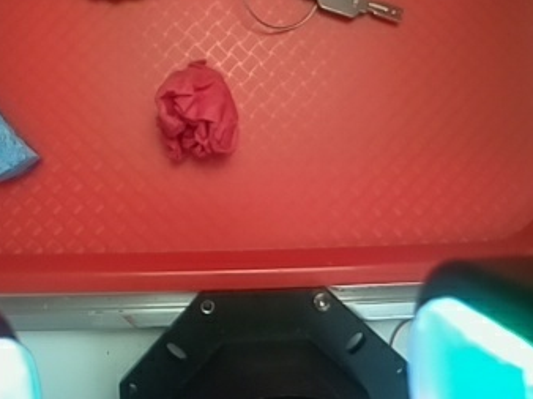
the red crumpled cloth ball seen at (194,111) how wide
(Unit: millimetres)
38 millimetres, roughly.
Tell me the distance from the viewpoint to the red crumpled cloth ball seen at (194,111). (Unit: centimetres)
The depth is 24.2 centimetres.
